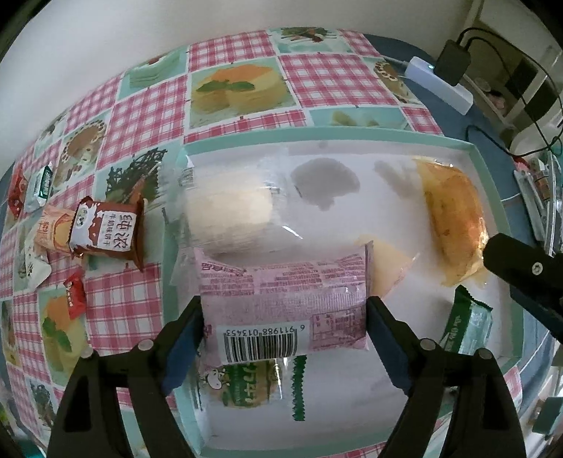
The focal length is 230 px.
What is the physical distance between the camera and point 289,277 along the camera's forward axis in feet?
0.325

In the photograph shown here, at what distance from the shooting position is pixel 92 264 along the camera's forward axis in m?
0.154

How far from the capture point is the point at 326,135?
0.167m

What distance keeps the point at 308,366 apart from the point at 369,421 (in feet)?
0.227

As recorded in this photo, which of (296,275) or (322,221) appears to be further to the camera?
(322,221)

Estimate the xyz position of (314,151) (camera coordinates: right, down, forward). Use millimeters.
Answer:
(27, -65, 178)

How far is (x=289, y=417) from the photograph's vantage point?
0.114m

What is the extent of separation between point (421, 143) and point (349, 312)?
0.563 ft

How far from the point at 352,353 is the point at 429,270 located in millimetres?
87

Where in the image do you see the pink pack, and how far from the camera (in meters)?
(285, 299), 0.094 meters

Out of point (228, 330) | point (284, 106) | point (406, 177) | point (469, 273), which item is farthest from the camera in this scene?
point (284, 106)

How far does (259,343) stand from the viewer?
0.090 m

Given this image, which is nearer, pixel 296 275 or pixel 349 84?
pixel 296 275

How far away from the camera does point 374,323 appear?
0.088 metres

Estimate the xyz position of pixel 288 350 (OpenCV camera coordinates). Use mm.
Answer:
(3, 55, 91)

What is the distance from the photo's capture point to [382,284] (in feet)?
0.379

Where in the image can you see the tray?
(495, 191)

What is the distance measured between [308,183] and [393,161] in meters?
0.085

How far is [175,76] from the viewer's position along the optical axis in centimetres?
22.9
